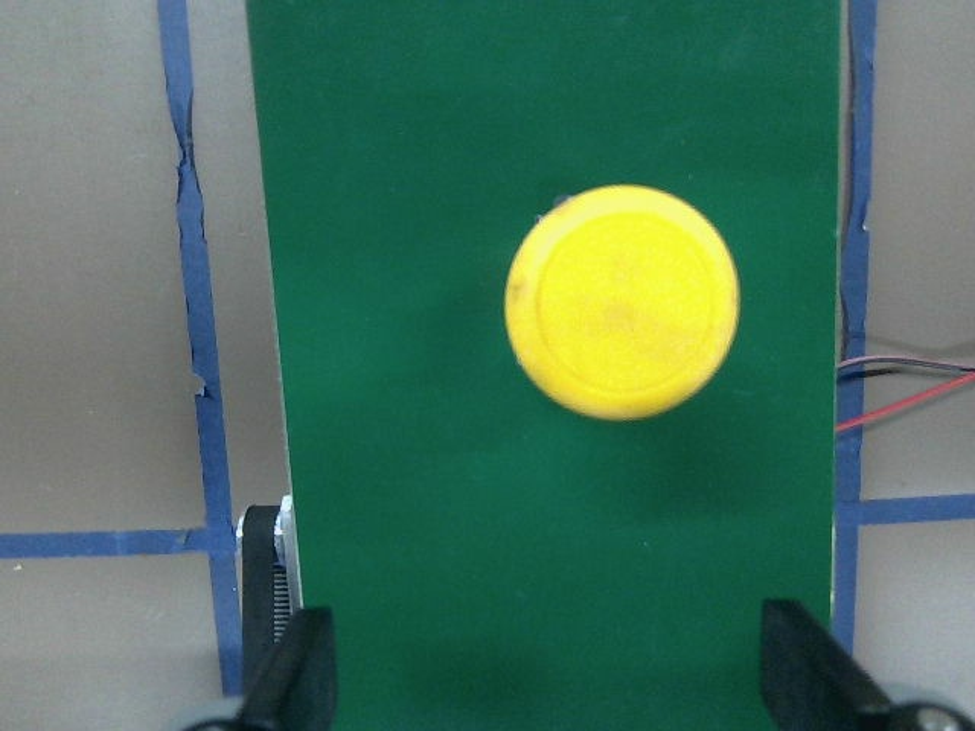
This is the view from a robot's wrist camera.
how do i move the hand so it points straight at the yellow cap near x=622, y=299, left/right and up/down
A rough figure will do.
Move the gripper 2 cm right and 7 cm up.
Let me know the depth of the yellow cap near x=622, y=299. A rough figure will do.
About 15 cm.
